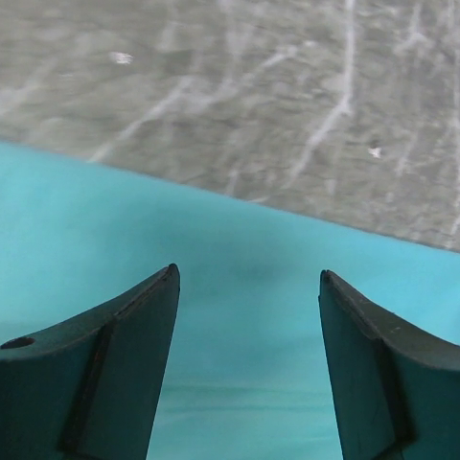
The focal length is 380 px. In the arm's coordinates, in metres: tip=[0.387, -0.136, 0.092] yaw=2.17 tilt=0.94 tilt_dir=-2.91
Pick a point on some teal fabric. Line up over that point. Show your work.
Teal fabric: at (58, 232)
Where the gripper would land: (193, 259)
Gap right in the image ≈ -0.071 m
Gap up in the image ≈ 0.015 m
Image right, in the arm's axes = (cos(yaw), sin(yaw)) = (cos(2.17), sin(2.17)) = (-0.564, 0.826)
Image up, in the arm's axes = (-sin(yaw), cos(yaw)) = (-0.826, -0.564)
Move = gap right × image right + gap up × image up = -0.071 × (-0.564, 0.826) + 0.015 × (-0.826, -0.564) = (0.028, -0.067) m
New position = tip + move = (0.387, -0.136) + (0.028, -0.067) = (0.415, -0.203) m
Distance to move = √(0.028² + (-0.067)²) = 0.073 m
Already lined up (within 0.02 m)? 0.073 ≥ 0.02, so no
